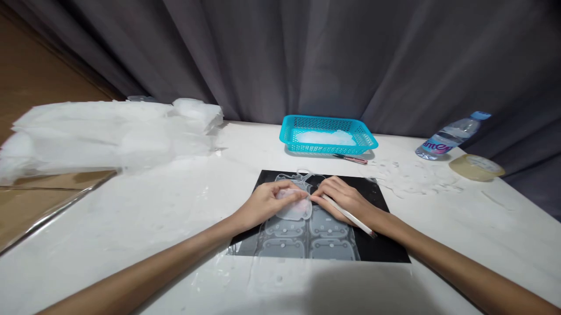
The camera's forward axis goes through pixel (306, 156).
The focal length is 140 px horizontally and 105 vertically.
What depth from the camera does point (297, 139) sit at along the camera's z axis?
18.55 inches

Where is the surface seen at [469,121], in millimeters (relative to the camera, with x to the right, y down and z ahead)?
(418, -118, 360)

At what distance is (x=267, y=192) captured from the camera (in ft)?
0.791

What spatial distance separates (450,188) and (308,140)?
0.432 metres

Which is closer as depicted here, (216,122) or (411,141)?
(216,122)

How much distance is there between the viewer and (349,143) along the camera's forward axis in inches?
19.17

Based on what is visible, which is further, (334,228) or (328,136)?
(328,136)

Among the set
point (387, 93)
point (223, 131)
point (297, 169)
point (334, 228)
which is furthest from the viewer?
point (223, 131)

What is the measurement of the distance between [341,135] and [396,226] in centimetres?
38.4

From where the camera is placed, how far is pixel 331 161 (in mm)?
408

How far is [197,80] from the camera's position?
1.265 feet

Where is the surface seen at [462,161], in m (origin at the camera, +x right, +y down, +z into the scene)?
(0.476, 0.022, 0.429)

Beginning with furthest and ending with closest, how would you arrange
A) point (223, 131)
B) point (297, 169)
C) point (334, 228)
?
point (223, 131) → point (297, 169) → point (334, 228)

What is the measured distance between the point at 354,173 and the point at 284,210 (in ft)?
0.723

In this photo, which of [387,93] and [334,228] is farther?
[387,93]

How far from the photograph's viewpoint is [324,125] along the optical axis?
52.8cm

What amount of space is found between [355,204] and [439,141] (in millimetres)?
400

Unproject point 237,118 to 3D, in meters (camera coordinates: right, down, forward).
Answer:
(-0.258, -0.190, 0.524)

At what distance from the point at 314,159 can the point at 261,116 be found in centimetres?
30.4

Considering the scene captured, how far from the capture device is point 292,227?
0.824ft

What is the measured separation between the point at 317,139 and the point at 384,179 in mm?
251

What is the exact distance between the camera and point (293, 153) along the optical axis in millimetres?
420

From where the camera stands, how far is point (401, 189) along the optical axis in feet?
1.147
